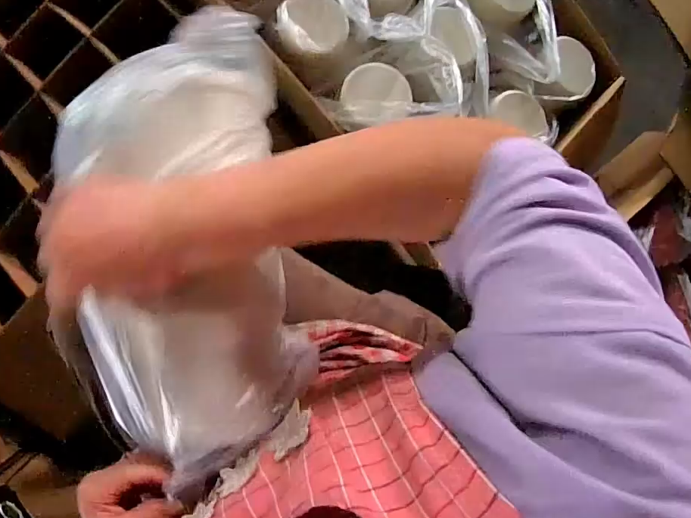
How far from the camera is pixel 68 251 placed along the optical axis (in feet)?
0.773

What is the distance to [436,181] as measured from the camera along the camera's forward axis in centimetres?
26.9

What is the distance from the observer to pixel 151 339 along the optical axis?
28.0 cm

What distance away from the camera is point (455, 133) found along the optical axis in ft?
0.898

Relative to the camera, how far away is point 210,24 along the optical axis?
10.61 inches

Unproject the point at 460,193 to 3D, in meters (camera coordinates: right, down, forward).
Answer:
(0.070, -0.038, 0.276)

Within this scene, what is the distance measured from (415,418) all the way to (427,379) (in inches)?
1.28

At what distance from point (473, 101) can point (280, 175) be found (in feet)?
1.383

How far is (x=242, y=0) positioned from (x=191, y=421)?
0.520 meters

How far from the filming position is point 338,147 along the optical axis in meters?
0.251

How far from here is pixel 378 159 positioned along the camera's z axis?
0.256 metres

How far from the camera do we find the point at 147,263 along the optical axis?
24.4 cm

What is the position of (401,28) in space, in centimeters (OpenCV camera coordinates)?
(7.7, -27.2, 51.3)

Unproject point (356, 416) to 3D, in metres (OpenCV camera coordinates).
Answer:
(0.010, 0.097, 0.280)

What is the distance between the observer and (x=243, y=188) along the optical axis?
239mm
